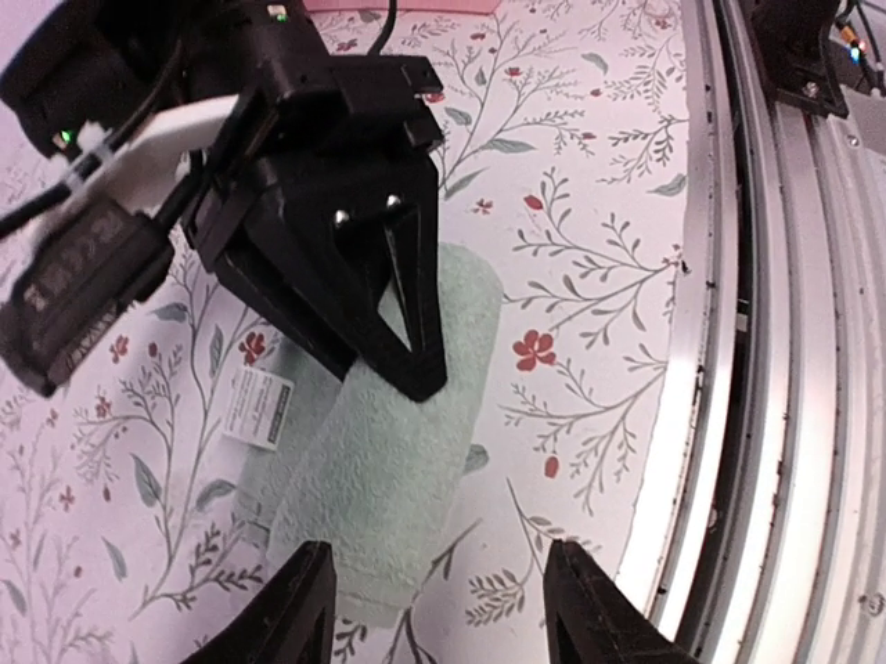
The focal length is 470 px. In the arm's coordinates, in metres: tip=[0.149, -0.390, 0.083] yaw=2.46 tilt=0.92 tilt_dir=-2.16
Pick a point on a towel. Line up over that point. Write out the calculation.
Towel: pixel (374, 483)
Going straight down, the gripper lands at: (466, 557)
Offset right in the picture ~ -0.024 m
Offset up in the picture ~ 0.023 m
Picture right, in the arm's axes = (cos(yaw), sin(yaw)) = (cos(2.46), sin(2.46)) = (-0.777, 0.630)
Picture up, in the arm's axes = (-sin(yaw), cos(yaw)) = (-0.630, -0.777)
Move = offset right * picture right + offset up * picture up = -0.024 * (-0.777, 0.630) + 0.023 * (-0.630, -0.777) = (0.004, -0.033) m
Target = tip + move = (0.149, -0.390) + (0.004, -0.033) = (0.153, -0.423) m
Length of the move = sqrt(0.004**2 + (-0.033)**2) = 0.033 m
Lined up already (within 0.02 m)? 0.033 >= 0.02, so no
